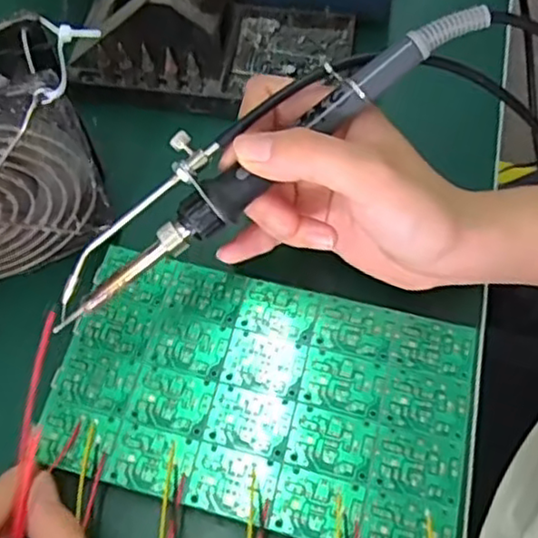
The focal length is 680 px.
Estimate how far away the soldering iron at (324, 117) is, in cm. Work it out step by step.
Edge pixels: (51, 332), (478, 7)
True size across the line of sight ≈ 21.8 cm
Apparent size = √((478 − 51)² + (332 − 7)²) = 537 px
Depth = focal length × true size ÷ apparent size = 680 × 21.8 ÷ 537 = 27.6 cm
